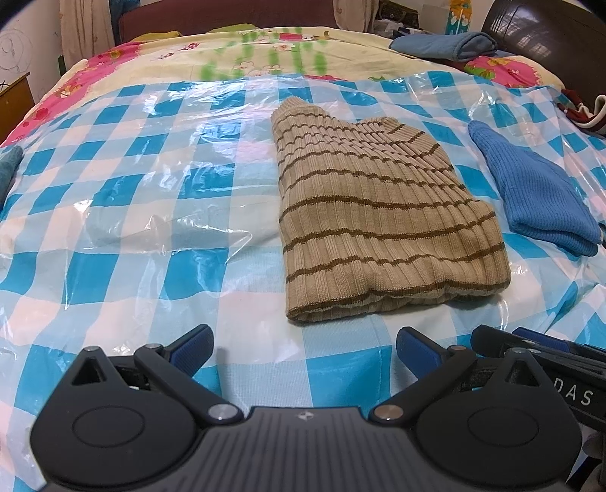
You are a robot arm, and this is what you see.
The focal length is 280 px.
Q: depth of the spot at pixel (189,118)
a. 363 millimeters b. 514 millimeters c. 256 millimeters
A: a
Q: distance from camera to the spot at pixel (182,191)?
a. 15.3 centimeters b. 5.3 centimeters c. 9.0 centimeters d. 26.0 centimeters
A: d
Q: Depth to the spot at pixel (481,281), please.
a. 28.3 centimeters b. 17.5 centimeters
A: b
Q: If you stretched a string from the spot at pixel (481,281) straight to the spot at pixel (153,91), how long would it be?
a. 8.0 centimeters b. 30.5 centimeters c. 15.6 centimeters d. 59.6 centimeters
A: d
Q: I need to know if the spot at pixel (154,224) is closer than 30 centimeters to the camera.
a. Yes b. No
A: a
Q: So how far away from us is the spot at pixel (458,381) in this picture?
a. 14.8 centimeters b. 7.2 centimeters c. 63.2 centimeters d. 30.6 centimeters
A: b
